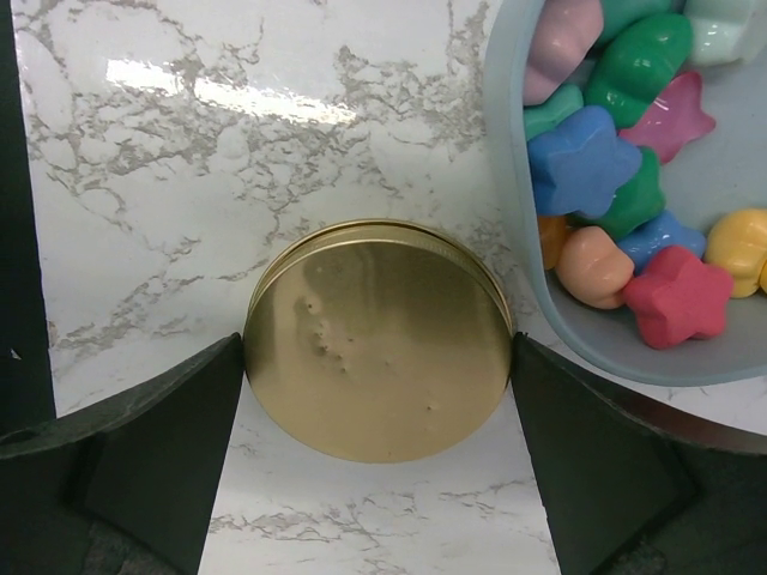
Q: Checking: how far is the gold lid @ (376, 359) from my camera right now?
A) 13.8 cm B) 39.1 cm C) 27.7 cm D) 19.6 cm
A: A) 13.8 cm
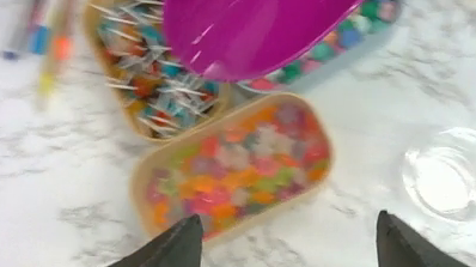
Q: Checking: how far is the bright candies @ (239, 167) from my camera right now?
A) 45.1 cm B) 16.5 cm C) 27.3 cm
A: A) 45.1 cm
